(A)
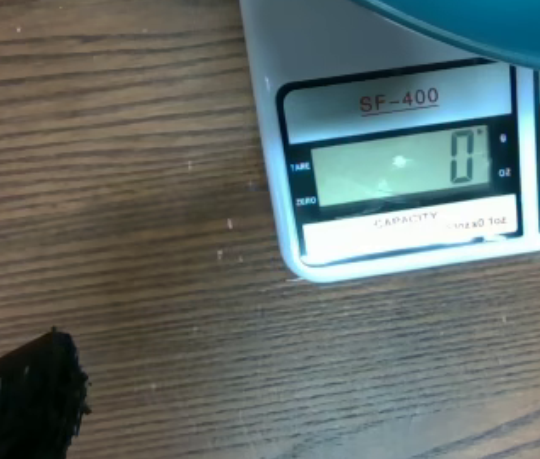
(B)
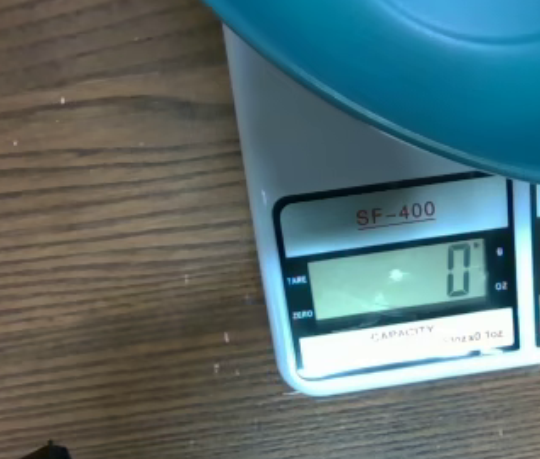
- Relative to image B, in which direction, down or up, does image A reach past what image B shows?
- Down
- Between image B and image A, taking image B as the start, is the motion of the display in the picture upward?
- Yes
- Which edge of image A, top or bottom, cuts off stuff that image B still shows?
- Top
